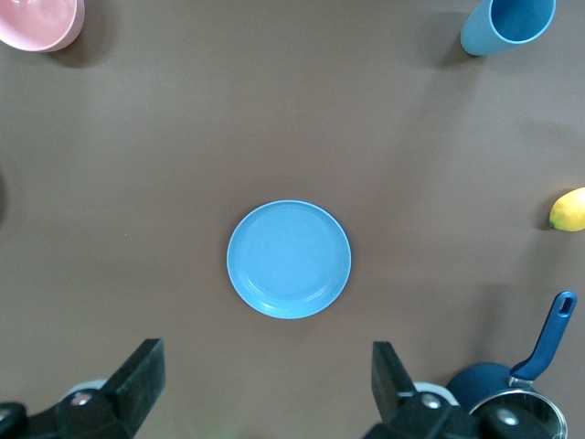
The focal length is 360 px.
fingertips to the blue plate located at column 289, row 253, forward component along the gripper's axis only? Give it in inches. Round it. 16
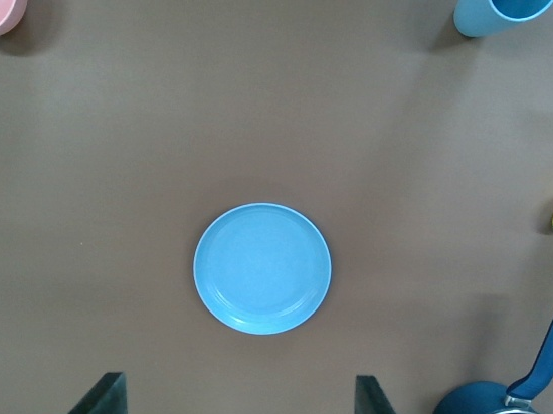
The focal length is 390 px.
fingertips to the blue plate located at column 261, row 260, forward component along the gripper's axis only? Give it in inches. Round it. 16
